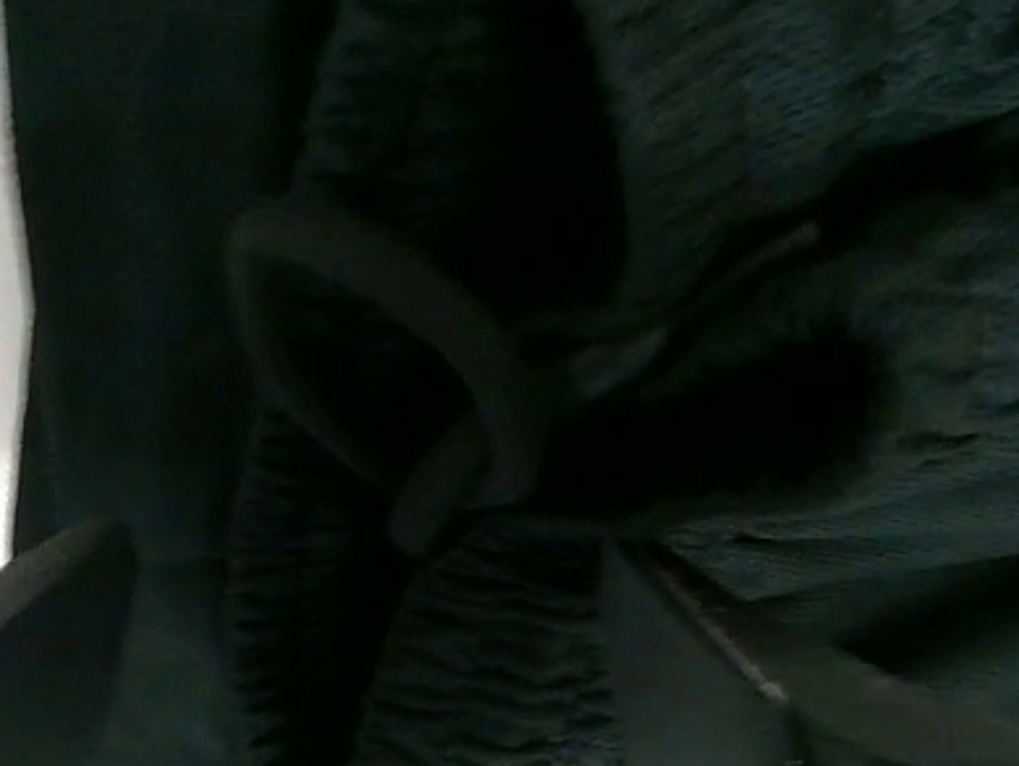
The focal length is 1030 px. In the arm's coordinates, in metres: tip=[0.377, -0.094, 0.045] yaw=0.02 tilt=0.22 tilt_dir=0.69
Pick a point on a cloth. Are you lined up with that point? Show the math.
Cloth: pixel (772, 155)
Going straight down, the gripper lands at: (350, 505)
Gap right in the picture: about 0.043 m
Gap up in the picture: about 0.063 m
Picture right, in the arm's axes = (cos(yaw), sin(yaw)) = (cos(0.02), sin(0.02)) = (1.000, 0.020)
Picture up, in the arm's axes = (-sin(yaw), cos(yaw)) = (-0.020, 1.000)
Move = gap right * picture right + gap up * picture up = 0.043 * (1.000, 0.020) + 0.063 * (-0.020, 1.000) = (0.042, 0.064) m
Target = tip + move = (0.377, -0.094) + (0.042, 0.064) = (0.419, -0.030) m
Length of the move = sqrt(0.042^2 + 0.064^2) = 0.077 m
Lined up (within 0.02 m)? 0.077 >= 0.02, so no
